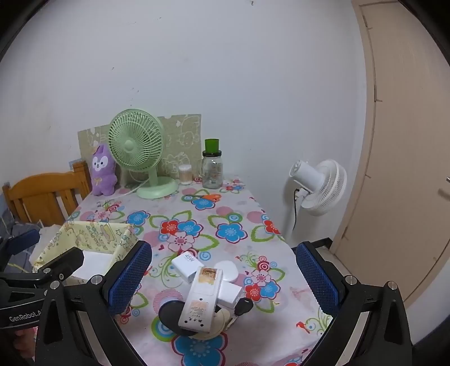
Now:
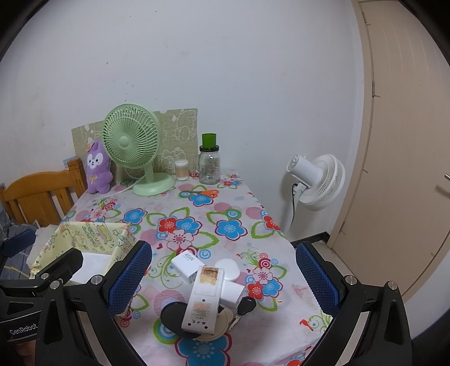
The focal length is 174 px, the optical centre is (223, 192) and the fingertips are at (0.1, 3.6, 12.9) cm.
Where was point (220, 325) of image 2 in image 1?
[216, 324]
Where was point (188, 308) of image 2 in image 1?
[186, 306]
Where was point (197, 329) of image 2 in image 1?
[193, 326]
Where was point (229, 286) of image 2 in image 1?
[227, 286]
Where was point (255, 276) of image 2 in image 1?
[253, 278]
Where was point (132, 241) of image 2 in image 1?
[134, 241]
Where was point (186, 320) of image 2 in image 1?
[183, 318]
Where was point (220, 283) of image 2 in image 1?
[217, 283]
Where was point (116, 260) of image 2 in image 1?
[117, 258]
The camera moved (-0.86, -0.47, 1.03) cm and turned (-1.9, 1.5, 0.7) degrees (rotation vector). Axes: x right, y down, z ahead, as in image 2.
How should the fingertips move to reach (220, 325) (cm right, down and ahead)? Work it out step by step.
In image 1: (216, 324)
Lens distortion: significant, but it mostly cancels in the depth
Corrected for the turn = (216, 324) rotated by (1.9, -1.5, -0.7) degrees = (213, 315)
Parallax in y = 315 - 325 = -10 px
Pixels from centre = 315 - 192 = 123 px
Depth = (focal length * move down - pixels from centre * move ahead) / parallax = (174 * (-0.47) - 123 * 1.03) / (-10) = (-81.78 - 126.69) / (-10) = -208.47 / (-10) = 20.8 cm
Right of the camera: about -0.5 cm
Down from the camera: about 20.4 cm
From the fingertips = (right, down, depth) - fingertips = (-0.5, 20.4, 20.8) - (0.1, 3.6, 12.9) = (-0.6, 16.8, 7.9) cm
Between the fingers? no
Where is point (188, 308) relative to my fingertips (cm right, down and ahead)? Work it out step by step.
In image 1: (186, 306)
Lens distortion: too large to triangulate
Depth by eye: about 20.1 cm
Right of the camera: about -4.9 cm
Down from the camera: about 16.3 cm
From the fingertips = (right, down, depth) - fingertips = (-4.9, 16.3, 20.1) - (0.1, 3.6, 12.9) = (-5.0, 12.7, 7.2) cm
Between the fingers? no
